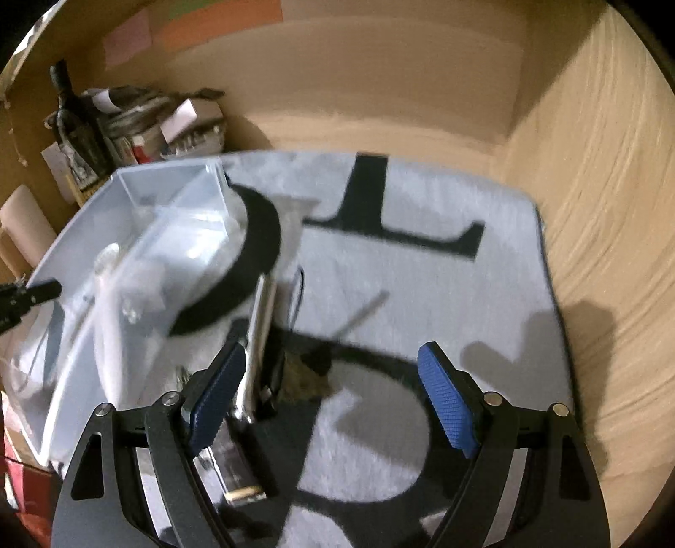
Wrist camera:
Where along the depth axis is the mat at 422,287, counting from the camera (mm)? Tell me briefly. 190 millimetres from the camera.
What's the z-distance of the point at 301,318 from the camera (mm)? Tell me briefly. Close to 178 millimetres.
The point at 341,229 is how far from the camera (mm)? Tell me briefly. Depth: 230 millimetres.
Depth of the point at 446,366 from the viewer (mm)? Tell me briefly. Depth: 88 millimetres.
